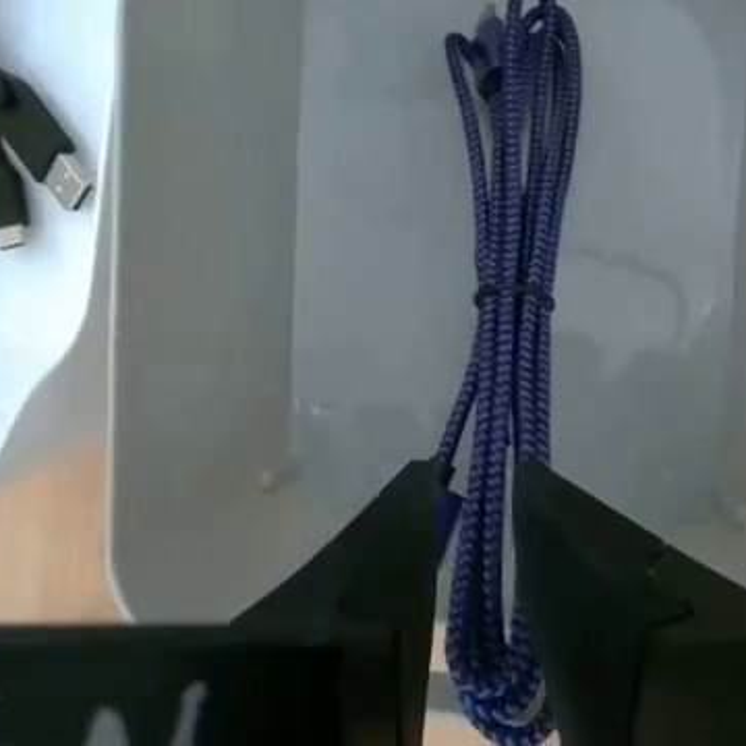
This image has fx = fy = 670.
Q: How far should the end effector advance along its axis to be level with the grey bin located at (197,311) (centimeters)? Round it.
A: 5
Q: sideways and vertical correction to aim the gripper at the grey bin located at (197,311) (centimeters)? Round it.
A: left by 6; up by 2
